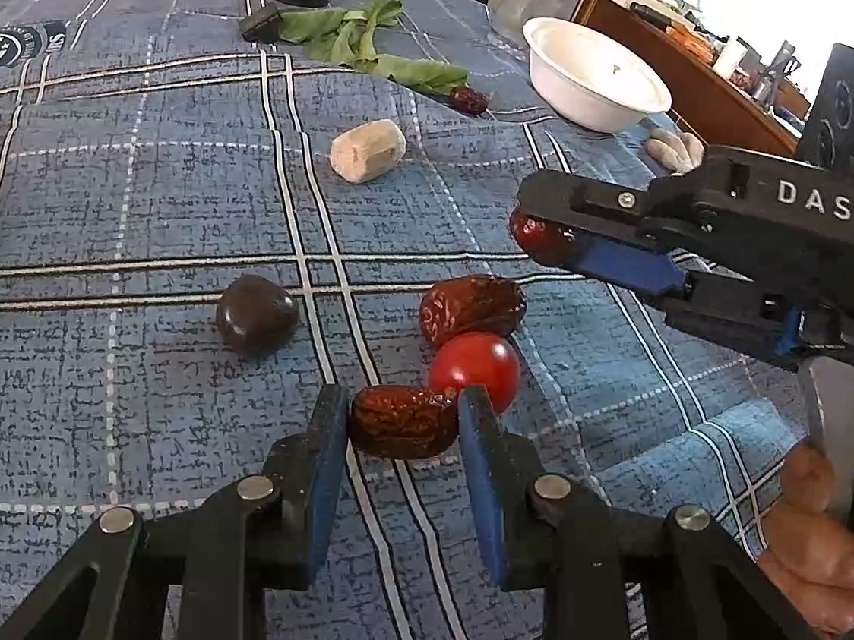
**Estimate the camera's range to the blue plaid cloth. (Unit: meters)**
The depth is 0.167 m.

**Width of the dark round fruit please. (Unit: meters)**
0.026 m wide.

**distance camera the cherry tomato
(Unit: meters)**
Estimated at 0.136 m.

